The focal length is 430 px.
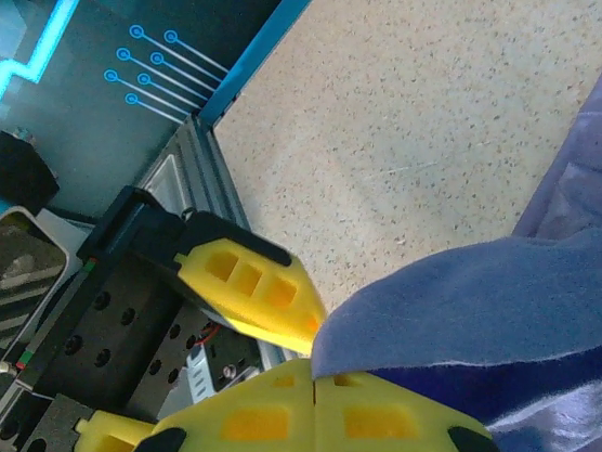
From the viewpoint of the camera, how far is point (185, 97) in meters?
0.636

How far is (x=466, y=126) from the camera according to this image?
32.7 centimetres

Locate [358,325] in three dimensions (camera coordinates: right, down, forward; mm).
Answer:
(14, 23, 99)

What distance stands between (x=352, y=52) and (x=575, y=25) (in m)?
0.208

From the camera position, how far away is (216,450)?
59 millimetres

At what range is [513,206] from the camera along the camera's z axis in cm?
28.7

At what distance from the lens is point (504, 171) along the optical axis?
29.8cm

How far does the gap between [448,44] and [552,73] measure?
96 millimetres

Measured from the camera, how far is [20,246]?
115 millimetres

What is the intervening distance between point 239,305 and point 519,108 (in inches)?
10.29

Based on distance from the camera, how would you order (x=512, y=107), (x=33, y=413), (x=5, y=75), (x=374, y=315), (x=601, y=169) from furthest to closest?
(x=5, y=75) → (x=512, y=107) → (x=601, y=169) → (x=33, y=413) → (x=374, y=315)

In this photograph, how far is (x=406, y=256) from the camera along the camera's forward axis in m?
0.335

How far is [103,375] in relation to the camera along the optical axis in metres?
0.154

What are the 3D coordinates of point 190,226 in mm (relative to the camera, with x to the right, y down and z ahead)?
(-40, 0, 155)

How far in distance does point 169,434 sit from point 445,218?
0.291 m

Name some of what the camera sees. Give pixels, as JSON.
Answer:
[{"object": "t-shirt", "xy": [502, 283]}]

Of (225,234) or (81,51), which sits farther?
(81,51)

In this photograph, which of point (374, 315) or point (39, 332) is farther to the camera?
point (39, 332)
